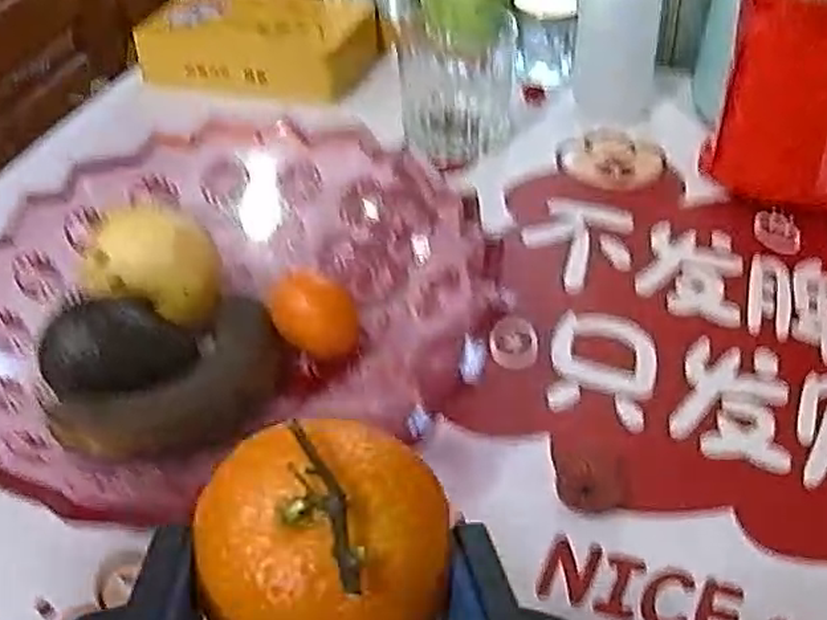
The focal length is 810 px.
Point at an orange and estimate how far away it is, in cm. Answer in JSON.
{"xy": [320, 525], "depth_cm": 10.6}
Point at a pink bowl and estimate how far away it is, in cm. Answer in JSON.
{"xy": [284, 196], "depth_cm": 46.8}
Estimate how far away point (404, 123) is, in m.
0.557
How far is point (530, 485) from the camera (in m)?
0.362
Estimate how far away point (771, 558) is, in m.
0.318
